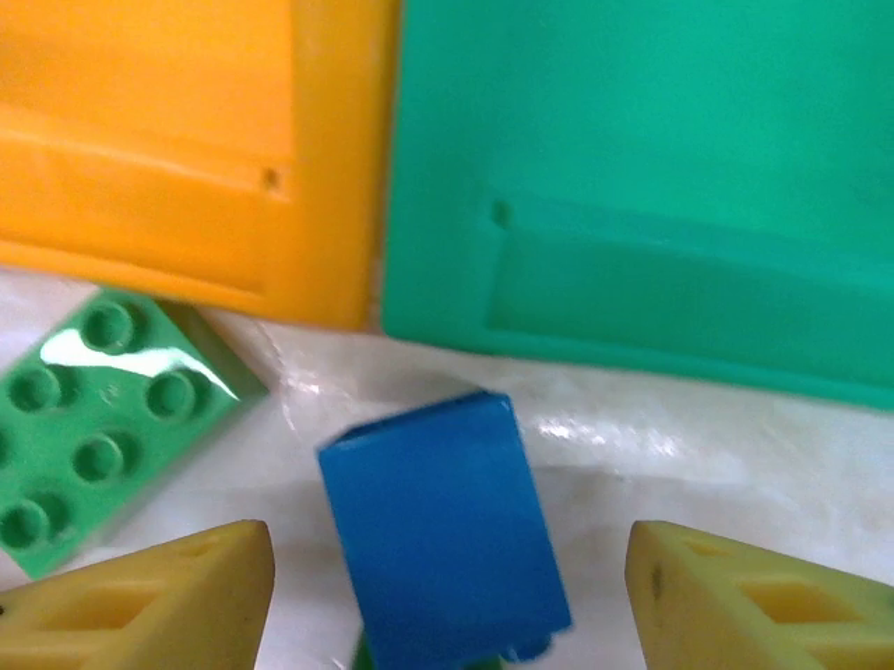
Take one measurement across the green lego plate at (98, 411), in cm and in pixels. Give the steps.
Actual span ≈ 3.2 cm
Edges: (31, 349), (148, 484)
Span in the image = √((148 − 31)² + (484 − 349)²) = 179 px
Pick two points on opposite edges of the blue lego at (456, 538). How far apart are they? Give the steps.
Actual span ≈ 3.2 cm
Edges: (348, 568), (542, 515)
Span in the image = √((542 − 348)² + (568 − 515)²) = 201 px
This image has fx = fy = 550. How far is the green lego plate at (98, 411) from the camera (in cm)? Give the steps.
Distance from the camera = focal length × actual span ÷ span in the image = 550 × 3.2 ÷ 179 = 9.8 cm
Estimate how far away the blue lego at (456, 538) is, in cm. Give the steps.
Distance from the camera = focal length × actual span ÷ span in the image = 550 × 3.2 ÷ 201 = 8.8 cm
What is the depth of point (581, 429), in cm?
11.8
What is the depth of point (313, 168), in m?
0.072
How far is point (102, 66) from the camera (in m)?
0.114
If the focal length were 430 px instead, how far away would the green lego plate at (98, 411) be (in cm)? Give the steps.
Distance from the camera = focal length × actual span ÷ span in the image = 430 × 3.2 ÷ 179 = 7.7 cm
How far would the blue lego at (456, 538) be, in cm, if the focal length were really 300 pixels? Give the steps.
Distance from the camera = focal length × actual span ÷ span in the image = 300 × 3.2 ÷ 201 = 4.8 cm
